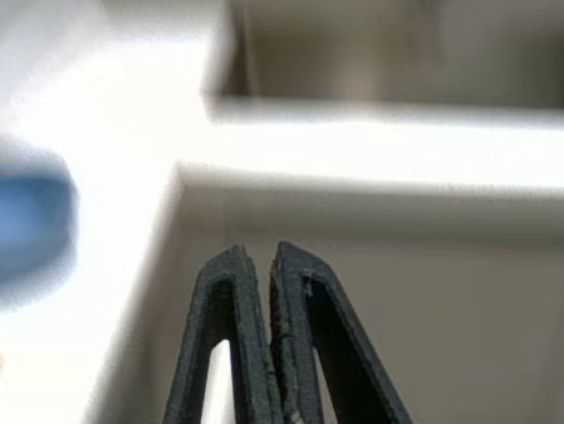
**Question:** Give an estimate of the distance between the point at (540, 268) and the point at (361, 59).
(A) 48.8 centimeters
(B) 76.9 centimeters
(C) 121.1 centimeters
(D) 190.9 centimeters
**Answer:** (A)

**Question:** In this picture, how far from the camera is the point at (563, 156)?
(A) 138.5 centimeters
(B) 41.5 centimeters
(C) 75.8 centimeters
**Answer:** (C)

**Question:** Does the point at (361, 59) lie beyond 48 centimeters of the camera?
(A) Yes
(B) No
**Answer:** (A)

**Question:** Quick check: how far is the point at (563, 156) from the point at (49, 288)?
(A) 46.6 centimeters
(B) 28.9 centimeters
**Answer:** (A)

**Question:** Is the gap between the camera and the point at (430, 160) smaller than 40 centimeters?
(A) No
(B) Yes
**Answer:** (A)

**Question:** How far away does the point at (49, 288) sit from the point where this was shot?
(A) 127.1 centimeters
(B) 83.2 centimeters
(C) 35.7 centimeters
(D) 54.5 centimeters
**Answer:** (D)

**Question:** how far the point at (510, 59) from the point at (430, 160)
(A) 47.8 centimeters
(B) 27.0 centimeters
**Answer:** (A)

